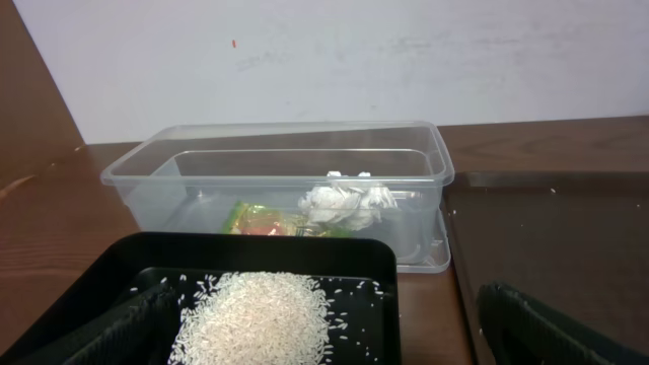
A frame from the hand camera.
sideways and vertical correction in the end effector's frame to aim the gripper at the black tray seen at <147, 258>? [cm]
Left: 18.5 centimetres / down: 14.6 centimetres
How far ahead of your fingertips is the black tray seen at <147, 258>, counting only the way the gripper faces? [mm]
198 millimetres
